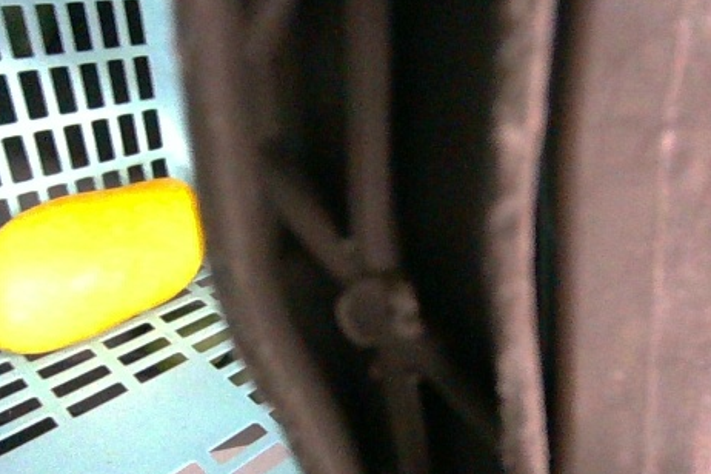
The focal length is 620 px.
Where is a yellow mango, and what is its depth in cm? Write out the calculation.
Position in the image: (86, 260)
Edges: (62, 197), (106, 328)
Size in pixels = sqrt((106 - 62)**2 + (328 - 197)**2) = 138 px
Real size ~ 6.4 cm
Depth = focal length * real size / size in pixels = 620 * 6.4 / 138 = 28.8 cm
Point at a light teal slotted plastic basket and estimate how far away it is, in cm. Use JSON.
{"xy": [126, 448], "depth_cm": 23.9}
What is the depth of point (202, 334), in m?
0.295
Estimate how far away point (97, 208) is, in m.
0.284
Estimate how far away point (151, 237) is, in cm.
29.3
